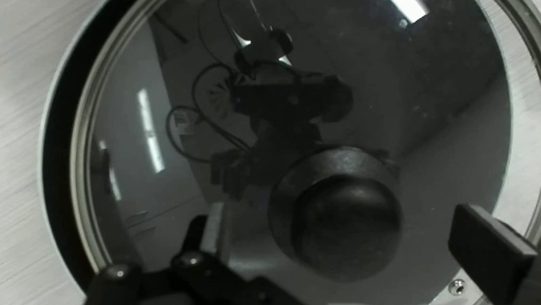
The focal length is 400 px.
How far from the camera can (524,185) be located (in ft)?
1.233

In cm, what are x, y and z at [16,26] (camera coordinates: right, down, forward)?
(-15.9, -7.9, 25.5)

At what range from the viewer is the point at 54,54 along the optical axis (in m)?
0.264

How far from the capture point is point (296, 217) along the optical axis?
0.529 ft

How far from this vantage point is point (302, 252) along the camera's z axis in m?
0.160

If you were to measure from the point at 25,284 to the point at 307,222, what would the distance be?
0.862ft

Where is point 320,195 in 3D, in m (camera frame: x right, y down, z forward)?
(0.020, 0.017, 0.159)

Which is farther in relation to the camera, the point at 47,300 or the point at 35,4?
the point at 47,300

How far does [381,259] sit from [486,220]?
4.1cm

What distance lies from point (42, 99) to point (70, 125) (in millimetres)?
108

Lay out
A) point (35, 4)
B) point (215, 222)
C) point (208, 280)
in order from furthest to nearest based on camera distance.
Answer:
point (35, 4), point (215, 222), point (208, 280)

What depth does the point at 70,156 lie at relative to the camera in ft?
0.617

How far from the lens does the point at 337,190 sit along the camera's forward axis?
0.520 ft

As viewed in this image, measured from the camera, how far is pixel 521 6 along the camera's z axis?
0.183 metres

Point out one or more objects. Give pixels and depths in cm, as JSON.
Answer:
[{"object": "knob", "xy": [348, 231], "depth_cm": 15.7}]

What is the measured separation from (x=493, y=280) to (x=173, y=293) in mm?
103

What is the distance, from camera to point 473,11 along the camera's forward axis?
18.9cm

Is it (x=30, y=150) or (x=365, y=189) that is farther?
(x=30, y=150)
